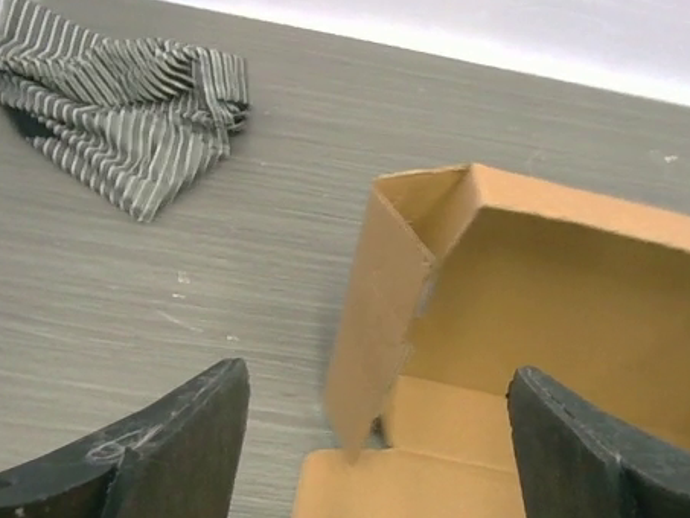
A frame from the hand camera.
1. Under 50 centimetres from the camera, the spot at 606,337? Write 1 for yes and 0 for no.
1
2. Which of these is closer to the viewer: the box seen at 610,302 or the spot at 232,76? Not visible? Then just say 'unknown'.
box seen at 610,302
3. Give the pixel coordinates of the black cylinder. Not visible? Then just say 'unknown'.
unknown
